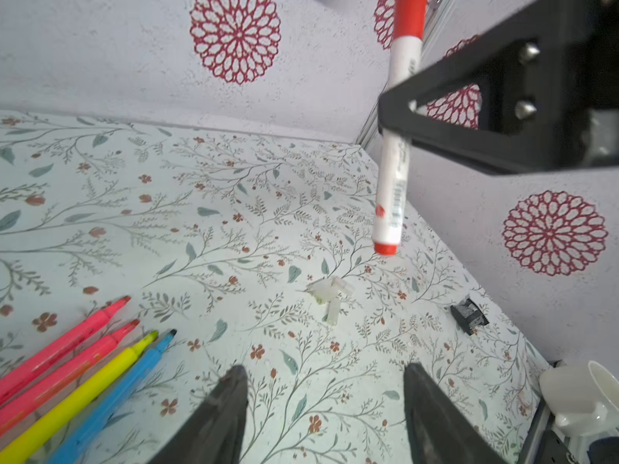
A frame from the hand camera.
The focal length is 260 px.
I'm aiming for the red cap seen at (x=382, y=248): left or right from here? Right
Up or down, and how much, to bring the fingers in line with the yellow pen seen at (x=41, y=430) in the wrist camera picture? Down: 12.6 cm
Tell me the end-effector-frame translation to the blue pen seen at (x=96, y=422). Left: 18.4 cm; down: 13.6 cm; forward: 6.2 cm
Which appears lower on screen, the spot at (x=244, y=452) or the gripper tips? The spot at (x=244, y=452)
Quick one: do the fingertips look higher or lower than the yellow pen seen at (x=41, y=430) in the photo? Higher
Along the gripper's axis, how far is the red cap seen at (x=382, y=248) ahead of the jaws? About 6.6 cm
